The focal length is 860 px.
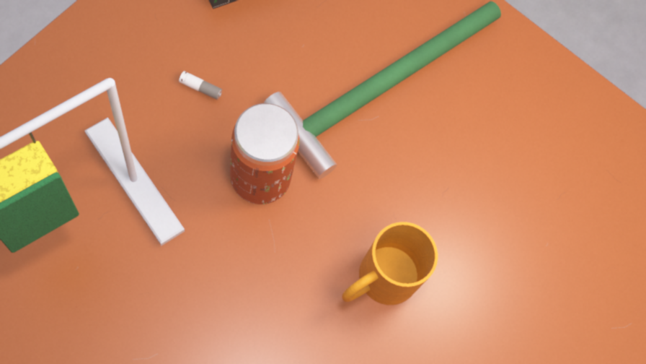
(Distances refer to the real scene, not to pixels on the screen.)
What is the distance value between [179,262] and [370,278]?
0.215m

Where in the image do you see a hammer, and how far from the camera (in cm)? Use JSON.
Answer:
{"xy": [378, 87], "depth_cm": 102.6}

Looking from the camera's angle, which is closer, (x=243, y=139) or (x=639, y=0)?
(x=243, y=139)

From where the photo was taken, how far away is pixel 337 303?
954 mm

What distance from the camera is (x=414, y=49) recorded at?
1.055 metres

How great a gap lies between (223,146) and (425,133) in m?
0.242

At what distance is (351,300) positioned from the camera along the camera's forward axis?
928mm

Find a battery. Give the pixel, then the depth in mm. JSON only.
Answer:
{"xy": [200, 85], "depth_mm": 1010}

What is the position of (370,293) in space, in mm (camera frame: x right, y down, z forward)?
(53, 122, 948)

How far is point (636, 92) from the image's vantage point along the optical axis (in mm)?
1807

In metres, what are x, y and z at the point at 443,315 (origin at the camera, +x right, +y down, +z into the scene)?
(0.135, 0.148, 0.963)

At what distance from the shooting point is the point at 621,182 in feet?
3.434

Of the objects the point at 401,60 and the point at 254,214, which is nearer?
the point at 254,214

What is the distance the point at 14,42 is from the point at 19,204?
1.042 metres

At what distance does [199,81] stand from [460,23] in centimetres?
33.0

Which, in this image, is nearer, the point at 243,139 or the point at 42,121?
the point at 42,121

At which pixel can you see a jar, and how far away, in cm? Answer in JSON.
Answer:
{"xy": [263, 153], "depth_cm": 86.3}

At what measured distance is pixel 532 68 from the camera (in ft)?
3.567

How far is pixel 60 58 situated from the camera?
3.333 ft

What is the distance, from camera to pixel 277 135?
871 mm

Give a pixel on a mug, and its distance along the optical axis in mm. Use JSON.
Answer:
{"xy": [398, 261], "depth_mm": 974}
